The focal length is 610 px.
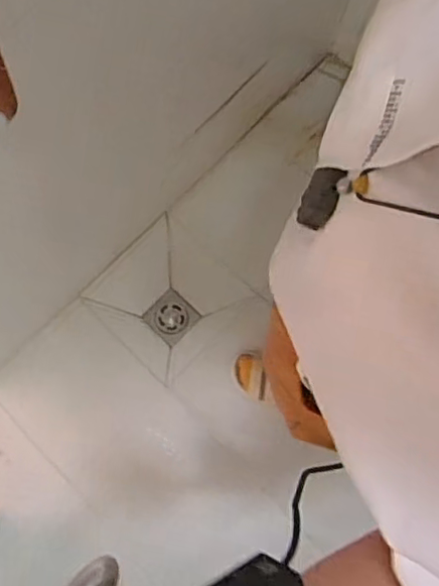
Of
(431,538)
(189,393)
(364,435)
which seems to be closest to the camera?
(431,538)

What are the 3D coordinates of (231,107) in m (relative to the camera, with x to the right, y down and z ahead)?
(0.027, -0.498, 1.634)

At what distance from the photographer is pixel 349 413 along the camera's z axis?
35.5 cm

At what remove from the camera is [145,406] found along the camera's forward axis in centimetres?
151.7

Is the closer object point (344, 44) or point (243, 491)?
point (243, 491)

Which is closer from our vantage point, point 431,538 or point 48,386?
point 431,538

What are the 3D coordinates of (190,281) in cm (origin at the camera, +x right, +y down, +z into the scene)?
(-7.8, -3.0, 156.6)

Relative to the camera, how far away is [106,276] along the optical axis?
1518 millimetres

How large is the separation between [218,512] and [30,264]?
0.75 meters

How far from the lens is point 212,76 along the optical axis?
62.14 inches

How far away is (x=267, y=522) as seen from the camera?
149.5cm

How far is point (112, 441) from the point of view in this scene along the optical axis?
58.87 inches

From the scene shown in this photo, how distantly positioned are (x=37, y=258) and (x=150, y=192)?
343 mm

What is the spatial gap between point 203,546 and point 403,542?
1240 millimetres

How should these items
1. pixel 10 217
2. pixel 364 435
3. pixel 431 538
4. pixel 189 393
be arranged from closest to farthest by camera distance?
pixel 431 538, pixel 364 435, pixel 10 217, pixel 189 393

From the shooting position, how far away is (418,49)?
29.1cm

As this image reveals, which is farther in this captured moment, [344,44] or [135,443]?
[344,44]

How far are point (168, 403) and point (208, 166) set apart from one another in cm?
62.9

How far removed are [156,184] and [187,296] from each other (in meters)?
0.30

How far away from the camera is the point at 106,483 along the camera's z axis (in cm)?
146.4

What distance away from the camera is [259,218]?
1.66m

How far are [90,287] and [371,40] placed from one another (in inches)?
49.36

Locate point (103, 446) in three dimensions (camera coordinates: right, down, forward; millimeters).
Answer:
(-289, 377, 1486)
